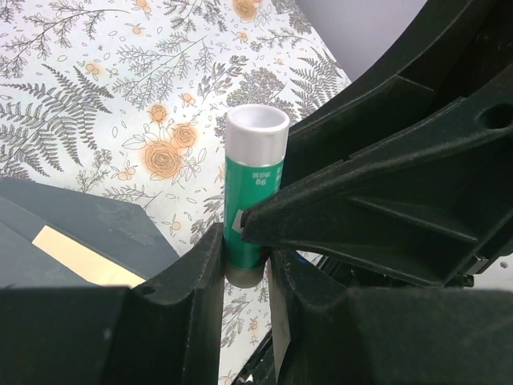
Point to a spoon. not in frame
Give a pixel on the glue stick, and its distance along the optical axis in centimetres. <255, 184>, 10 centimeters
